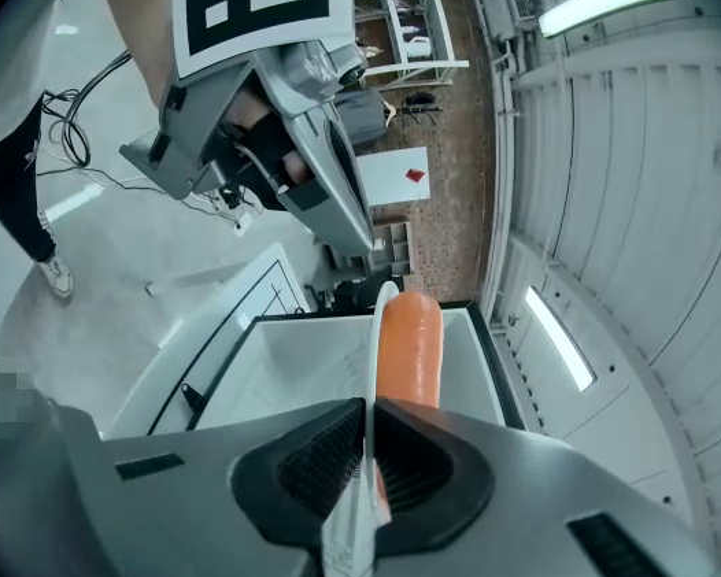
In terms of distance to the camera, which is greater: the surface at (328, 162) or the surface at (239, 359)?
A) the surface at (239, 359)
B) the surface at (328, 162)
A) the surface at (239, 359)
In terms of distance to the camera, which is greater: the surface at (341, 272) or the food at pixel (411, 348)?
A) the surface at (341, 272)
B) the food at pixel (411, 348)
A) the surface at (341, 272)
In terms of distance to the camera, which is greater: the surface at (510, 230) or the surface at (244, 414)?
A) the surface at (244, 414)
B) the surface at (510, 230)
B) the surface at (510, 230)
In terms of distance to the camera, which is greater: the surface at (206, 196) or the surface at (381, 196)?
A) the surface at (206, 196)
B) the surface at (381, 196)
B) the surface at (381, 196)
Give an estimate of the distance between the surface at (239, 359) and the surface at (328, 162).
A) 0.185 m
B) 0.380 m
B) 0.380 m
